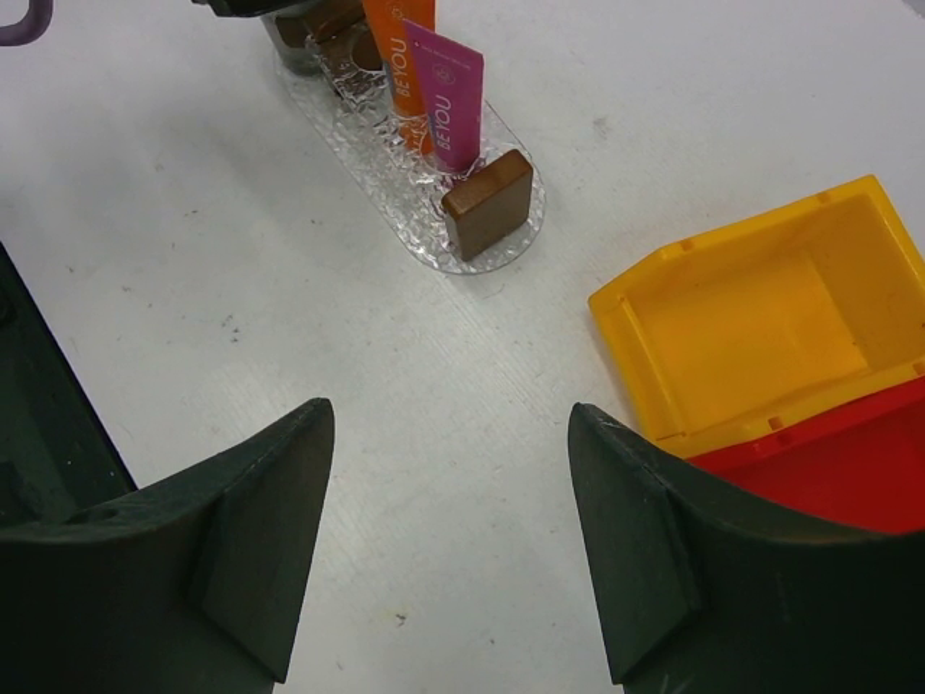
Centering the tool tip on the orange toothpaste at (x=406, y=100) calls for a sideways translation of 31 mm to the left.
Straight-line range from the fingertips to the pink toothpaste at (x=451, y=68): 210 mm.
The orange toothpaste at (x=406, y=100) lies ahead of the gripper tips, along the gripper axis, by 270 mm.
